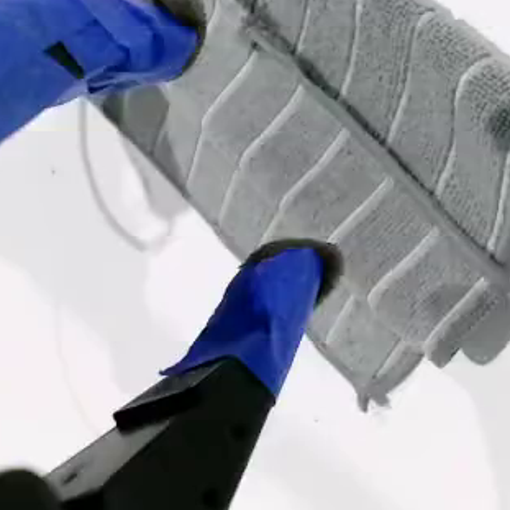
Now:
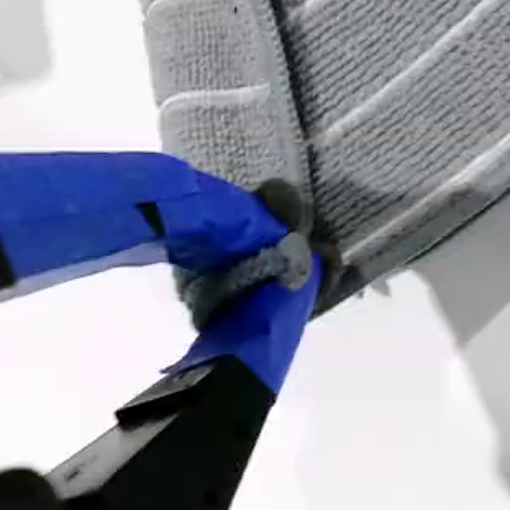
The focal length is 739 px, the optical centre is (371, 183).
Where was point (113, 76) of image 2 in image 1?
[206, 291]
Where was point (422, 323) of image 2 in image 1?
[422, 479]
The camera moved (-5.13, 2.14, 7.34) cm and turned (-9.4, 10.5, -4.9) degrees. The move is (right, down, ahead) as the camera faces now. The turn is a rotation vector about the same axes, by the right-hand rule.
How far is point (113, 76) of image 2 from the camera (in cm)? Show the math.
In image 1: (206, 291)
Lens distortion: small
Corrected for the turn = (206, 291) rotated by (9.4, -10.5, 4.9) degrees = (54, 150)
Shift in y = 150 - 76 = 74 px
Pixels from centre = 150 - 183 = -33 px
Depth = (focal length * move down - pixels from centre * move ahead) / shift = (739 * 2.14 - (-33) * 7.34) / 74 = (1581.46 - (-242.22)) / 74 = 1823.68 / 74 = 24.6 cm
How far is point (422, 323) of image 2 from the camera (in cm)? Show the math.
In image 1: (422, 479)
Lens distortion: small
Corrected for the turn = (422, 479) rotated by (9.4, -10.5, 4.9) degrees = (267, 345)
Shift in x = 267 - 422 = -155 px
Pixels from centre = 267 - 371 = -104 px
Depth = (focal length * move right - pixels from centre * move ahead) / shift = (739 * (-5.13) - (-104) * 7.34) / (-155) = (-3791.07 - (-763.36)) / (-155) = -3027.71 / (-155) = 19.5 cm
